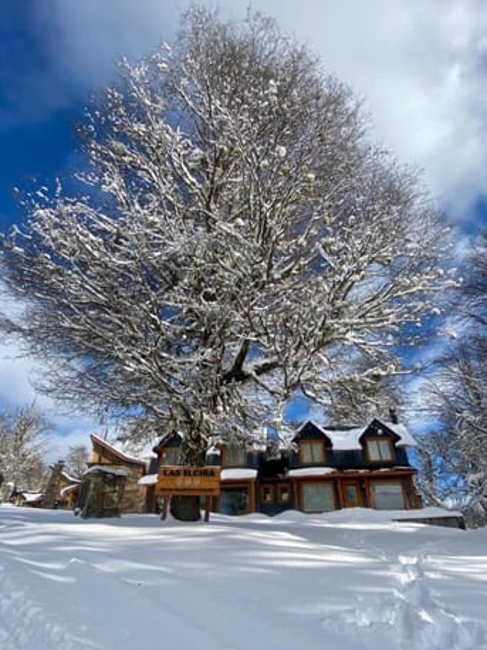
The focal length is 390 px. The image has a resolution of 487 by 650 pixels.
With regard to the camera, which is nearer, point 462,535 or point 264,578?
point 264,578

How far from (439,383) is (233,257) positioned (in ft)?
48.8

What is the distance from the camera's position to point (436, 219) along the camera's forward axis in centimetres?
908

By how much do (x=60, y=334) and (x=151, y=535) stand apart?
14.0 feet

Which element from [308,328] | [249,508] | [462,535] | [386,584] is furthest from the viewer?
[249,508]

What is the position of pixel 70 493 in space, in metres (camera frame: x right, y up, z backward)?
(-12.12, -11.83, -27.26)

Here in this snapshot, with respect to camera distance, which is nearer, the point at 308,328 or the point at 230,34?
the point at 308,328

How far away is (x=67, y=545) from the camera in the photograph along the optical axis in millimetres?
5405

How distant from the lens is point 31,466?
31.7 metres

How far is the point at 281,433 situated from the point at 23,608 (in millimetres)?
4789

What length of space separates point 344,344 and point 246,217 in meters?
3.28

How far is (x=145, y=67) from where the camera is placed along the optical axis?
27.9 ft

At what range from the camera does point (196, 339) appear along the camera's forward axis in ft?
27.0

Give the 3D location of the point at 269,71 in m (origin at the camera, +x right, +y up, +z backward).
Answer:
(0.57, 5.54, -9.01)

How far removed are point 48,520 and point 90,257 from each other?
6937 mm

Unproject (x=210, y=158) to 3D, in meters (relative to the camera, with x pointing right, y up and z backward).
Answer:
(-0.66, 3.40, -8.33)

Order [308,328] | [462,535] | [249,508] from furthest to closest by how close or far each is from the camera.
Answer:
1. [249,508]
2. [462,535]
3. [308,328]

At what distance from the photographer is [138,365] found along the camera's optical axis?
716 centimetres

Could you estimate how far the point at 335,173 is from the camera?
29.4 ft

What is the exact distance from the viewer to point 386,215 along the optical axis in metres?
8.38

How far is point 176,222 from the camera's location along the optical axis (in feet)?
24.8

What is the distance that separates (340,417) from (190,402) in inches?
143

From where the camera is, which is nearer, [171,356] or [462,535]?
[171,356]
